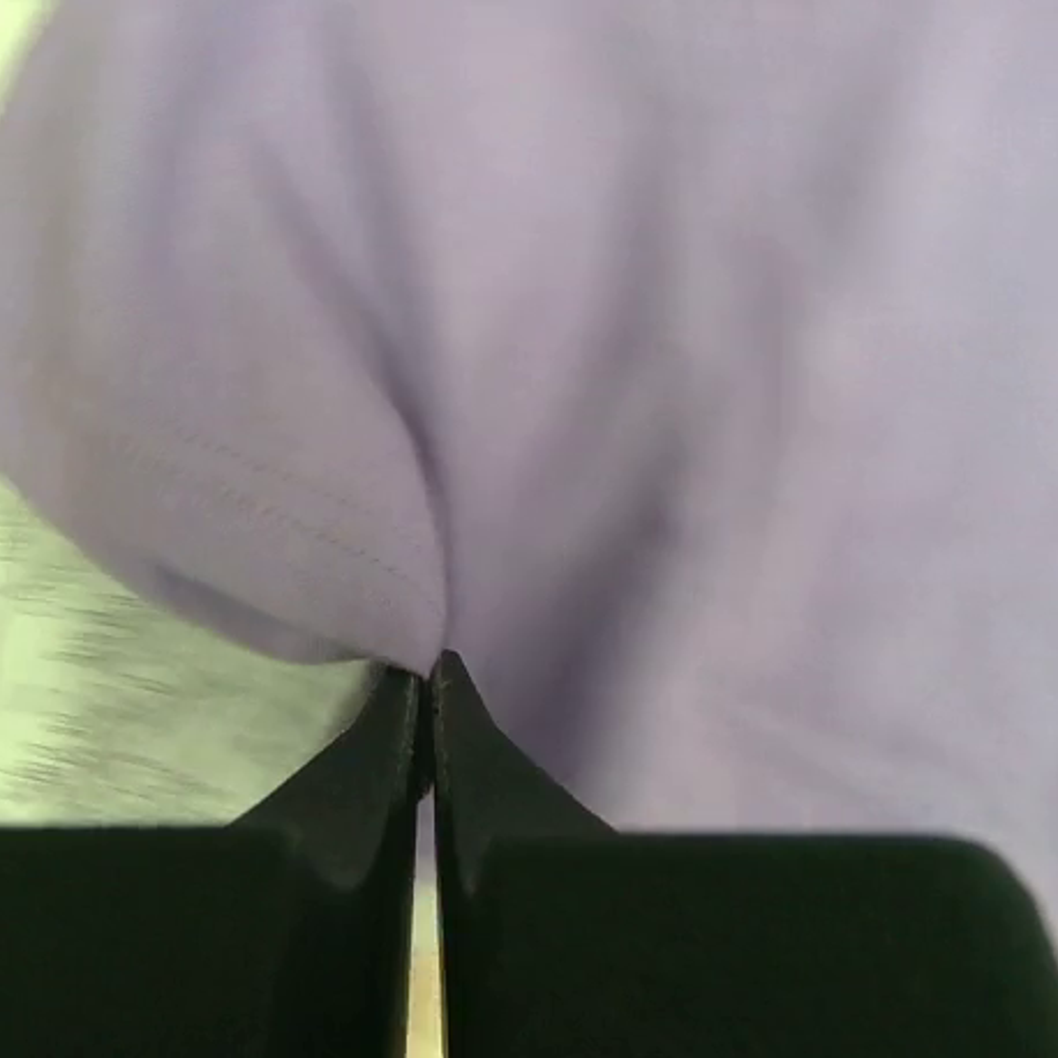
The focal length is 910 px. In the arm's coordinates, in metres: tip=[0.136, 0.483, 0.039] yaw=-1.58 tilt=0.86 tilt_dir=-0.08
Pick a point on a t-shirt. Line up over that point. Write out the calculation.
T-shirt: pixel (682, 359)
Spot straight below the gripper: (419, 657)
Error right in the picture ≈ 0.048 m
Error up in the picture ≈ 0.055 m
Picture right, in the arm's axes = (cos(yaw), sin(yaw)) = (cos(-1.58), sin(-1.58)) = (-0.009, -1.000)
Picture up, in the arm's axes = (-sin(yaw), cos(yaw)) = (1.000, -0.009)
Move = error right × picture right + error up × picture up = 0.048 × (-0.009, -1.000) + 0.055 × (1.000, -0.009) = (0.055, -0.048) m
New position = tip + move = (0.136, 0.483) + (0.055, -0.048) = (0.191, 0.435) m
Distance to move = √(0.055² + (-0.048)²) = 0.073 m
Lined up before the move (within 0.02 m)? 0.073 ≥ 0.02, so no
